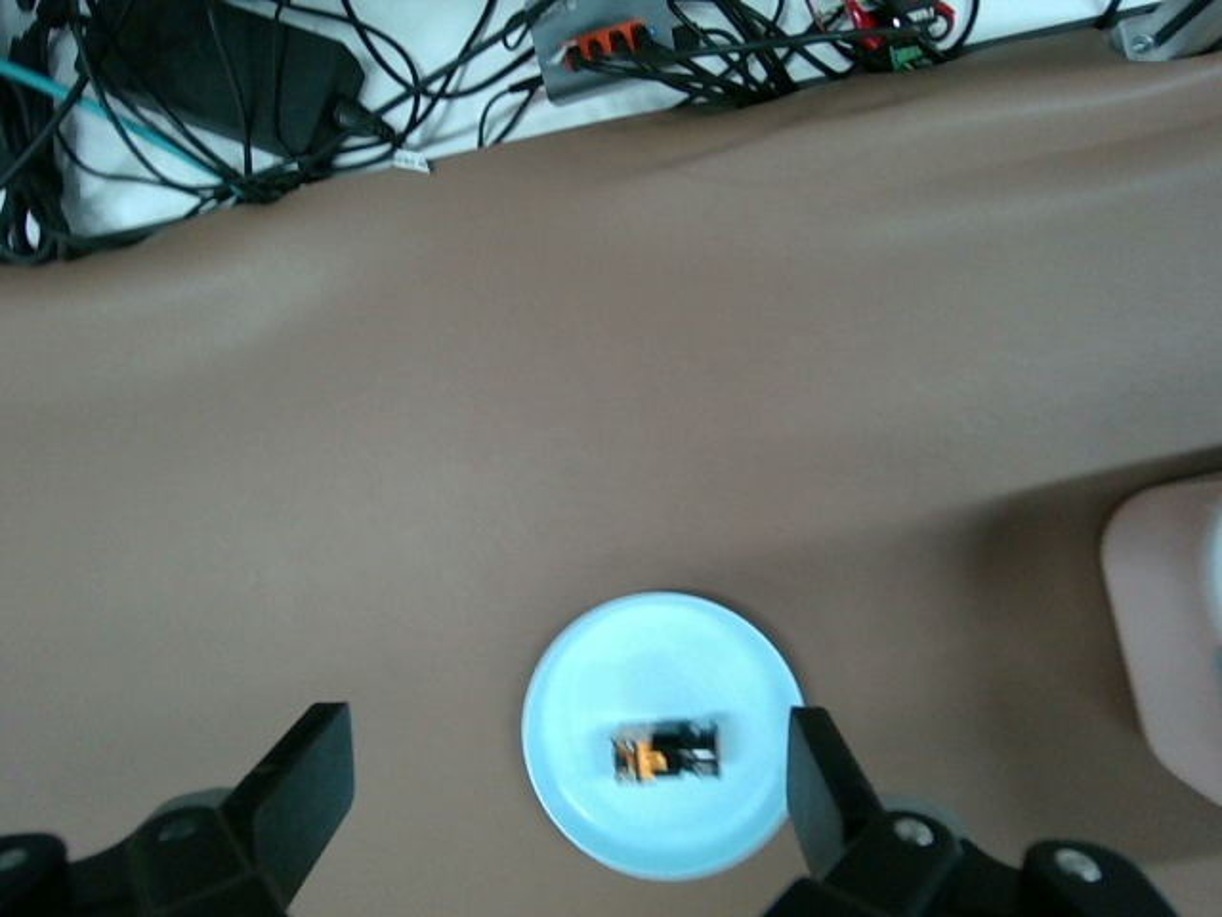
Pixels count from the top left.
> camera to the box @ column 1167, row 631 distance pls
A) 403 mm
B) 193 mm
A)
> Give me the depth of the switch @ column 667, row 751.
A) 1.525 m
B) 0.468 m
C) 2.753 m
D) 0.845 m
B)
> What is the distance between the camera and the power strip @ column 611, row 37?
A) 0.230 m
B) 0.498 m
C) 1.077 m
B)
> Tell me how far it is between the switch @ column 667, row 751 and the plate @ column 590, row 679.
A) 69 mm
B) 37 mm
A)
